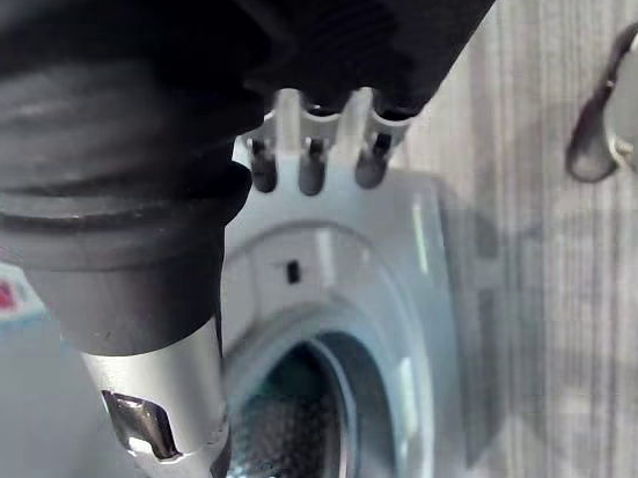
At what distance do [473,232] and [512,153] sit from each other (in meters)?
0.126

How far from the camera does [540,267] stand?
53.3 cm

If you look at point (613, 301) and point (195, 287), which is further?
point (613, 301)

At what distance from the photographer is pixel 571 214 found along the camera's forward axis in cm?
50.5

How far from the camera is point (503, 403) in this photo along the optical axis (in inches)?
23.10

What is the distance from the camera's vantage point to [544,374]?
0.559 meters

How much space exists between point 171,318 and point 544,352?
25.09 inches

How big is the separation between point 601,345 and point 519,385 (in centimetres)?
13.3

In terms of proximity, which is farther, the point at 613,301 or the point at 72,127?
the point at 613,301

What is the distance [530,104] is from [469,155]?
99 mm

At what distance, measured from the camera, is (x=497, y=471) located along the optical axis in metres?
0.614

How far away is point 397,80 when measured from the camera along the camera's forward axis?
0.303ft

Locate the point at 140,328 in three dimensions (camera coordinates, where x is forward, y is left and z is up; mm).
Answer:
(61, 32, -16)

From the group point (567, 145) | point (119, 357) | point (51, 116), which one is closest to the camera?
point (51, 116)

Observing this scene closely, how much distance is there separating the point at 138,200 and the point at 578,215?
0.599 metres

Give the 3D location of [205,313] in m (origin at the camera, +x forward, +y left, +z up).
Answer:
(0.070, 0.023, -0.015)

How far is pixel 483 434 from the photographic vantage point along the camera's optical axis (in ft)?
1.992

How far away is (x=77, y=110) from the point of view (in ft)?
0.122

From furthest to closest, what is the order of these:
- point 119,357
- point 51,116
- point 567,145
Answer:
1. point 567,145
2. point 119,357
3. point 51,116

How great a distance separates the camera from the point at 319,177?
236 mm

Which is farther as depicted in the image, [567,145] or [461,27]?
[567,145]

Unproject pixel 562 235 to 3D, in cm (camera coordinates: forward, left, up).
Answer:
(51.4, -35.0, 0.5)

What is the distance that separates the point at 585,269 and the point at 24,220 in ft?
2.062
